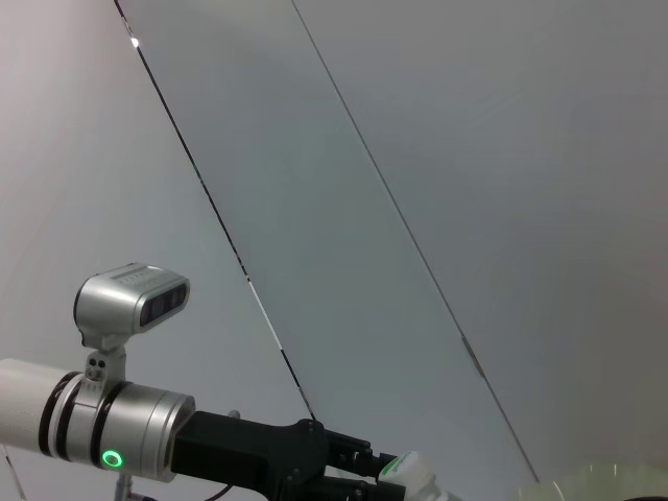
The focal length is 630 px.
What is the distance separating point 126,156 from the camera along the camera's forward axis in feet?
3.234

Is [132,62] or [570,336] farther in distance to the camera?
[132,62]

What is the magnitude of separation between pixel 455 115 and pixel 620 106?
15.8 cm

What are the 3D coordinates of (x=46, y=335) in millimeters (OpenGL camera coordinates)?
(-391, -111, -847)

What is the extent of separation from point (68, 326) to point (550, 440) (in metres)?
0.628

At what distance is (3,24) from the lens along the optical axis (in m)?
0.951

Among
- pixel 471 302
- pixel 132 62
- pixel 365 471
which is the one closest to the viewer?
pixel 365 471

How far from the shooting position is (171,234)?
0.980 m

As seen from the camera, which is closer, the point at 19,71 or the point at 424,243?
the point at 424,243

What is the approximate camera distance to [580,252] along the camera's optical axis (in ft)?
1.768

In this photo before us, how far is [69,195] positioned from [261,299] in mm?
321

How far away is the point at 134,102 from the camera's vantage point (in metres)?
1.023

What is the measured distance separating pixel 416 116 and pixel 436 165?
53 mm

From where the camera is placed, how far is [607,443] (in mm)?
579

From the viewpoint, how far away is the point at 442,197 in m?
0.641

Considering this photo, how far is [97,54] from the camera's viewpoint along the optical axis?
1.016 m

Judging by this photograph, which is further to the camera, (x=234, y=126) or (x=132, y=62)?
(x=132, y=62)

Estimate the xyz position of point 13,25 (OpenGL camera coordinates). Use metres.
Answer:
(-0.493, 0.341, -0.958)

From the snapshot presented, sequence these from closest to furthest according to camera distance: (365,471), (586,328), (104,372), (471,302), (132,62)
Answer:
(104,372)
(365,471)
(586,328)
(471,302)
(132,62)

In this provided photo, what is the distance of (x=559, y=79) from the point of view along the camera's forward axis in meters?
0.505

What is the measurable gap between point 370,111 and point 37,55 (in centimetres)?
58.3

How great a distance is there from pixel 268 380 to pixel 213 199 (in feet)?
0.996

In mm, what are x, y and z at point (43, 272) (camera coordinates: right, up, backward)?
(-406, -29, -870)
